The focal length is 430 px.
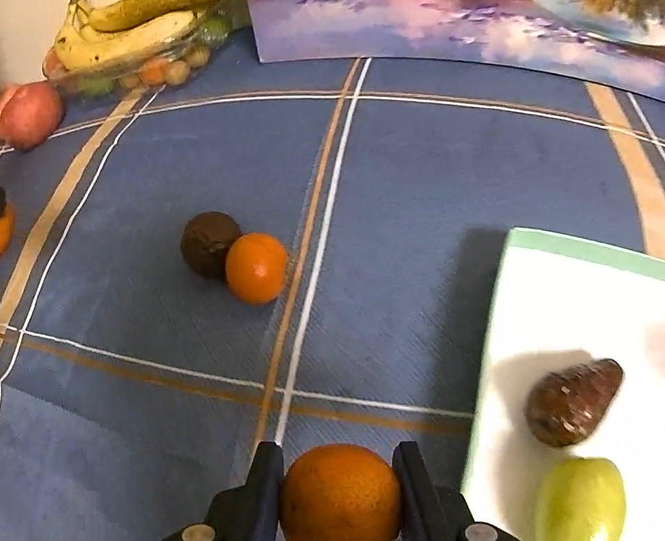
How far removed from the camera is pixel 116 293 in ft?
0.803

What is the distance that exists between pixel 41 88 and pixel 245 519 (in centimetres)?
49.0

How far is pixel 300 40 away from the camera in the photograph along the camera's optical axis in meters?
0.349

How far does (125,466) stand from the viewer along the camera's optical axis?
0.606 feet

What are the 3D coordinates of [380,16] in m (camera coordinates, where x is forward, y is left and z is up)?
(0.320, -0.039, 0.218)

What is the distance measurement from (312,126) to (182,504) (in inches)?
9.93

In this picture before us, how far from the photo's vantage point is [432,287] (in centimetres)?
21.5

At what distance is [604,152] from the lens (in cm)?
25.1

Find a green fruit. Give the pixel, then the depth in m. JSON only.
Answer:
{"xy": [581, 508], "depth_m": 0.117}

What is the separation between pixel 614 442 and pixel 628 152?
20.7 centimetres

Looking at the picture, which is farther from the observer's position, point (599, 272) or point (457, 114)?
point (457, 114)

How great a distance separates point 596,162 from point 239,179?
23.9cm

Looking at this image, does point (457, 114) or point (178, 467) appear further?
point (457, 114)

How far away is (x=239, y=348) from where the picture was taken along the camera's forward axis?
21.3cm

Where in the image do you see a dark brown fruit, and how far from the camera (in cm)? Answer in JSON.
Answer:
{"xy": [209, 244], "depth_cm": 22.2}

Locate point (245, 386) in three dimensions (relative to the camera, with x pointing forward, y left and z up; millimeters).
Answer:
(201, 43, -56)

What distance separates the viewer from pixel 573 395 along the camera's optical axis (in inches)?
5.80

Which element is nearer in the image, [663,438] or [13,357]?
[663,438]

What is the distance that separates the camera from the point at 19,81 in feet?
1.604
